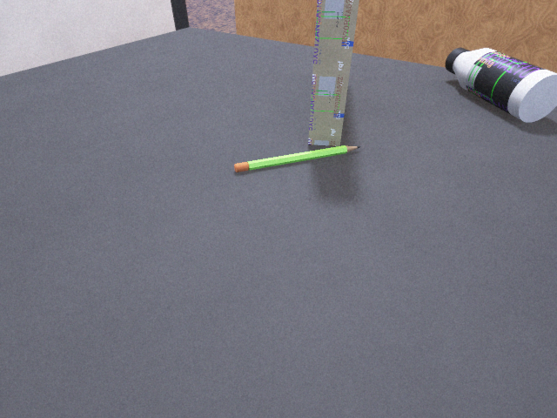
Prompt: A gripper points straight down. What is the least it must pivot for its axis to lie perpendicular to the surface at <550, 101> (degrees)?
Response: 90 deg.

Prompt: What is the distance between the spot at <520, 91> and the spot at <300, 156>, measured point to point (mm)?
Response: 234 mm.

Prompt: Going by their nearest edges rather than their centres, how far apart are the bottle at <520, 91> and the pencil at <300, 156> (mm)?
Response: 174 mm.

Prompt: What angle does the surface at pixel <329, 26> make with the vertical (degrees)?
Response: 0 deg.

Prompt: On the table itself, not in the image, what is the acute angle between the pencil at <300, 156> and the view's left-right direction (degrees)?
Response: 18 deg.

